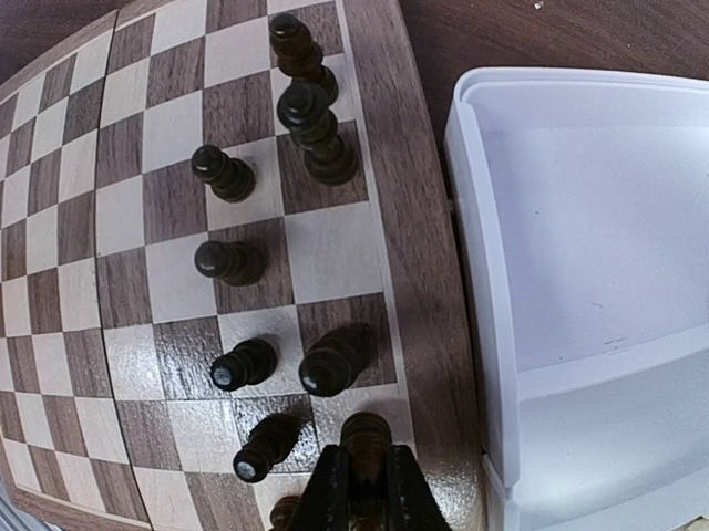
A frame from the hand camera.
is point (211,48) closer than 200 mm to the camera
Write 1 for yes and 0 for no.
1
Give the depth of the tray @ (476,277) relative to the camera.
It's about 4.5 in away.
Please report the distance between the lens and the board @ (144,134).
Somewhere near 5.4 in.
